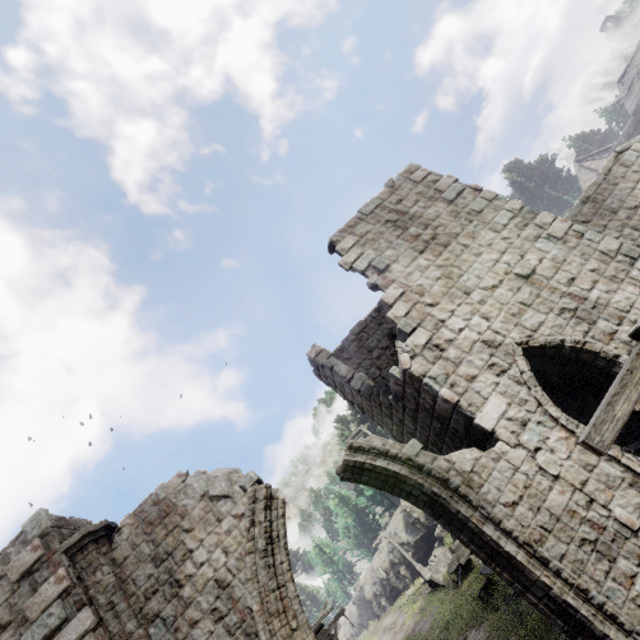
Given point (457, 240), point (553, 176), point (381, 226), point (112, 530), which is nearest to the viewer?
point (112, 530)

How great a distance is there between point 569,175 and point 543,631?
6226 cm

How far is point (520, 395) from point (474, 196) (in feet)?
19.7

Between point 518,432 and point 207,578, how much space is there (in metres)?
6.40

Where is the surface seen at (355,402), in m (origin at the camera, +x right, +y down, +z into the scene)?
(1.24, 2.84, 14.70)

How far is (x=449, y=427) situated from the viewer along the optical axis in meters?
9.81

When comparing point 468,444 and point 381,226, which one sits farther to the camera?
point 381,226

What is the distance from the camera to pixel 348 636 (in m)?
61.0

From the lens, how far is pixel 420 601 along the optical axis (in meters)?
31.0

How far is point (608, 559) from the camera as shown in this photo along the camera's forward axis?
6.97m

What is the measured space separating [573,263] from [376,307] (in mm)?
7887

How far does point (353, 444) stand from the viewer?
832 centimetres

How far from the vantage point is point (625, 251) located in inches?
385

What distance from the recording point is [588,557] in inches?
276

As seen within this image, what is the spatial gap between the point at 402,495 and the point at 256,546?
9.38 ft

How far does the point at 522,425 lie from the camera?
8194 mm

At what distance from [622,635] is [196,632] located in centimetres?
664

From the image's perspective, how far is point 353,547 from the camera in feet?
243

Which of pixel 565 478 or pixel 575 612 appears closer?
pixel 575 612

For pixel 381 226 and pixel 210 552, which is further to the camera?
pixel 381 226

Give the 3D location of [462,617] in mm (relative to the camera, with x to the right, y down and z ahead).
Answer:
(6359, 13200, 19323)

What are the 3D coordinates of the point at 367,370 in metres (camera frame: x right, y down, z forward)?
(1.78, 1.80, 15.38)

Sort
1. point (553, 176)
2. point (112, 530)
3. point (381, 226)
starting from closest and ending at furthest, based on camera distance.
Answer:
point (112, 530), point (381, 226), point (553, 176)
